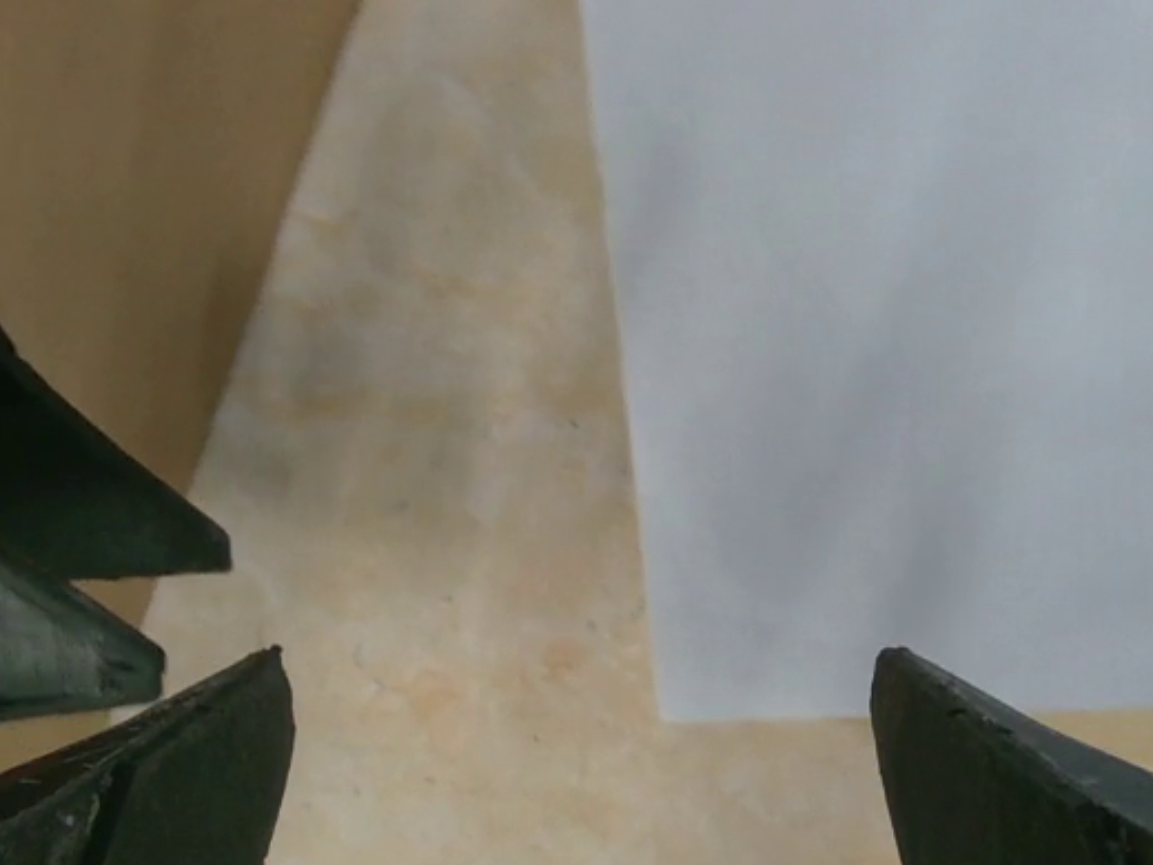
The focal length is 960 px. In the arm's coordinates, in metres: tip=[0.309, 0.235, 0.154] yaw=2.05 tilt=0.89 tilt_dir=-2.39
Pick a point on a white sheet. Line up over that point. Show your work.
White sheet: pixel (1080, 267)
Where the gripper would land: (737, 601)
Error right in the image ≈ 0.087 m
Error up in the image ≈ 0.088 m
Image right, in the arm's axes = (cos(yaw), sin(yaw)) = (cos(2.05), sin(2.05)) = (-0.461, 0.887)
Image up, in the arm's axes = (-sin(yaw), cos(yaw)) = (-0.887, -0.461)
Move = error right · image right + error up · image up = 0.087 · (-0.461, 0.887) + 0.088 · (-0.887, -0.461) = (-0.118, 0.037) m
Goal = tip + move = (0.309, 0.235) + (-0.118, 0.037) = (0.191, 0.272) m
Distance to move = √((-0.118)² + 0.037²) = 0.124 m
Already lined up (within 0.02 m)? 0.124 ≥ 0.02, so no
